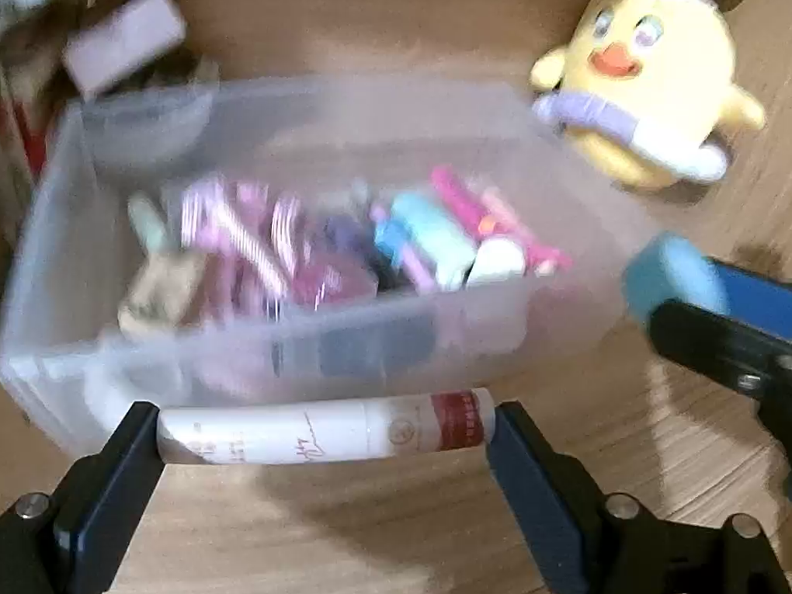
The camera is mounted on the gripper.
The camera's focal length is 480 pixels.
1. If the white tube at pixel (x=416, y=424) drifted to the left in the image and the yellow bunny-eared plush didn't move, would the two get closer horizontally?
A: no
B: yes
A
2. In image pixels, stepping by dx = x of the white tube minus x of the yellow bunny-eared plush moves you which way, left or right?
A: left
B: right
A
3. If the photo is revealed on screen with a downward wipe, which of the white tube or the yellow bunny-eared plush shows up first?
A: the yellow bunny-eared plush
B: the white tube
A
4. If the white tube were picked up and set down right beside the yellow bunny-eared plush, would it have moved mostly away from the camera or toward the camera?
A: toward the camera
B: away from the camera
B
5. If a banner gradually covered the image from the bottom up, which of the white tube or the yellow bunny-eared plush would be hidden first?
A: the yellow bunny-eared plush
B: the white tube
B
6. Judging sizes from this photo as if everything were the same distance away, would you underestimate or overestimate the size of the white tube relative to the yellow bunny-eared plush?
A: overestimate
B: underestimate
A
